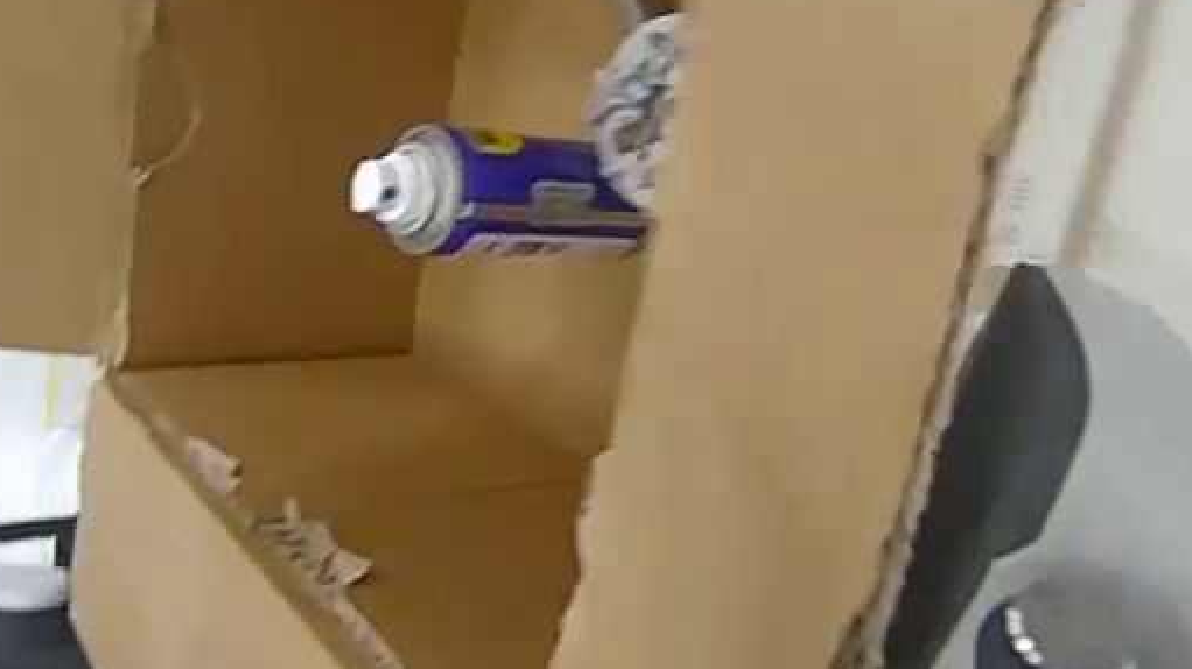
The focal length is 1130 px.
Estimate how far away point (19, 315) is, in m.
0.47
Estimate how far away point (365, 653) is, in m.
0.31
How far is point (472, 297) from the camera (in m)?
0.52
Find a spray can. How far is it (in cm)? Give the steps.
Position in the image: (451, 192)
Edge pixels: (499, 131), (499, 252)
Size in the image = 252 - 131 = 121 px
Physical size ≈ 4.1 cm
Depth = focal length · physical size / size in the image = 1130 · 4.1 / 121 = 38.3 cm
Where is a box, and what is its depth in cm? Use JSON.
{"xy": [460, 576], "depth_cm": 35.4}
